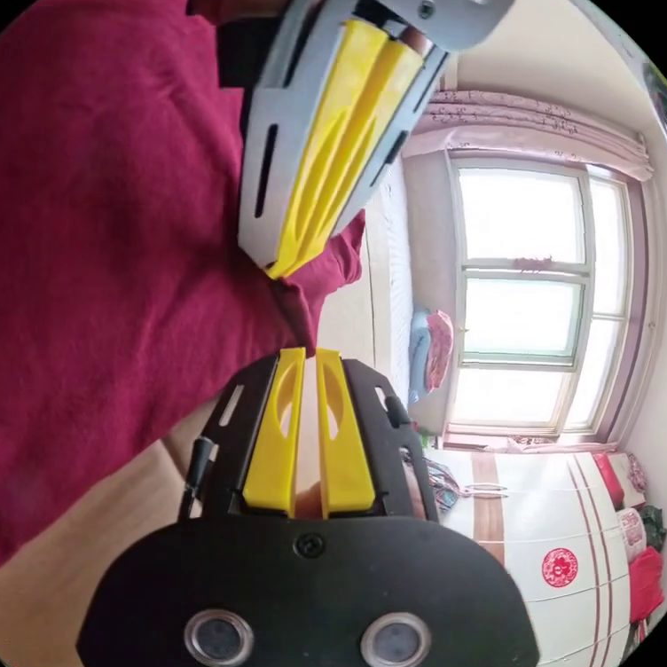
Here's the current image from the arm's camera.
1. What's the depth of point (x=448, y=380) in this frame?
Around 344 cm.
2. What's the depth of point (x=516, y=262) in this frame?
Around 291 cm.
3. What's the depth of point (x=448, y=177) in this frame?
Around 257 cm.
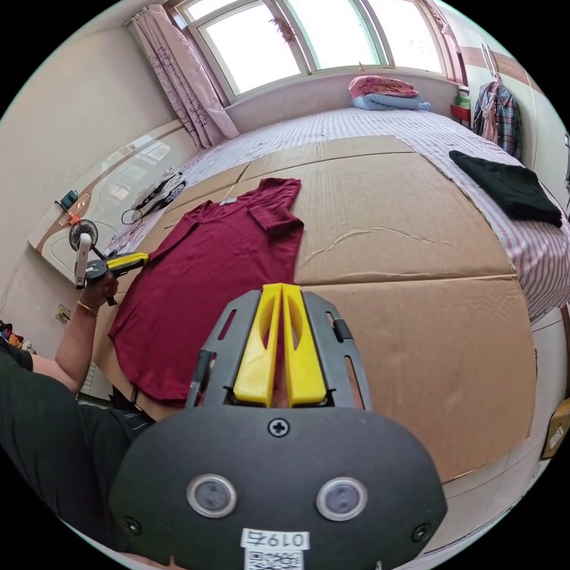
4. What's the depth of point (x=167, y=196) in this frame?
Around 133 cm.
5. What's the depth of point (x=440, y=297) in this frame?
Around 26 cm.
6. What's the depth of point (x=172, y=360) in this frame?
Around 38 cm.
